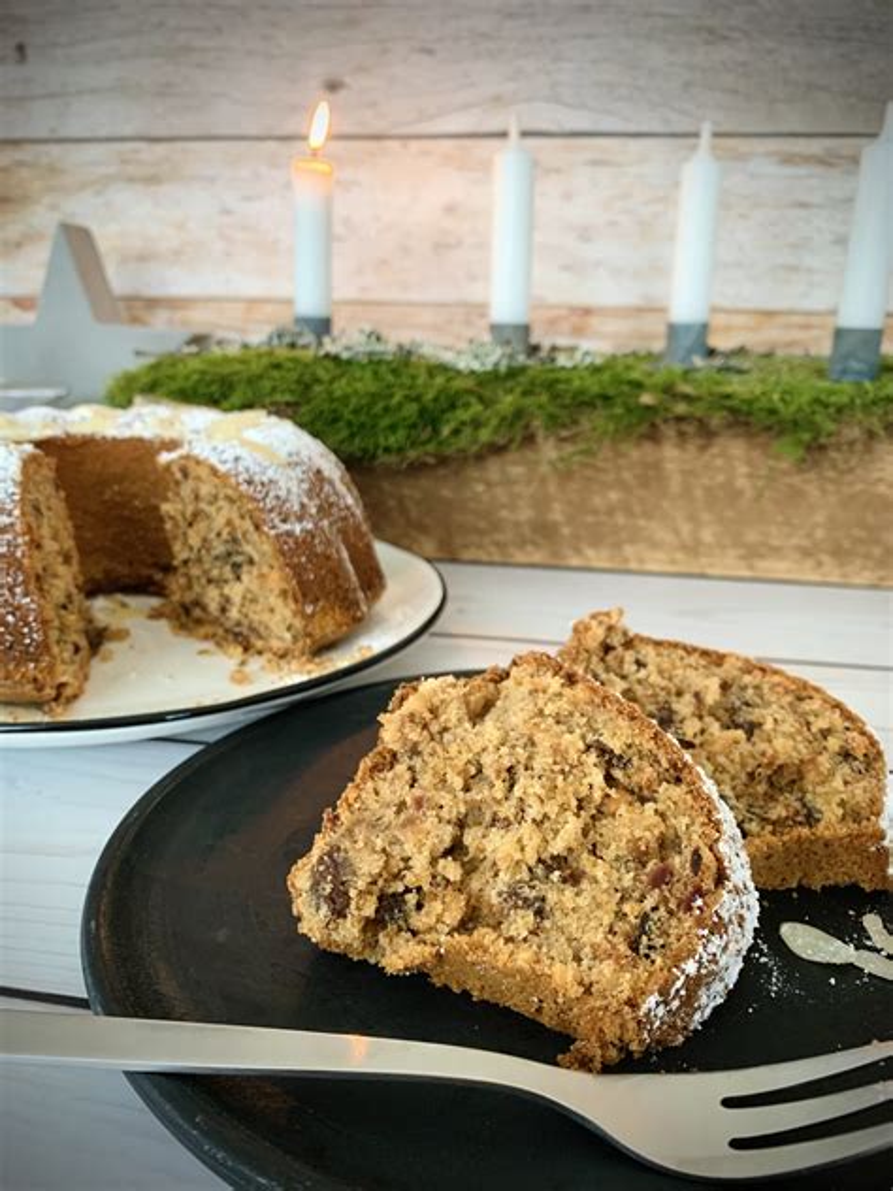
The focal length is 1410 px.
the tall white candle at (313, 227) longest visible dimension	0.10 m
camera-to-tall white candle at (313, 227) distance	0.67 m
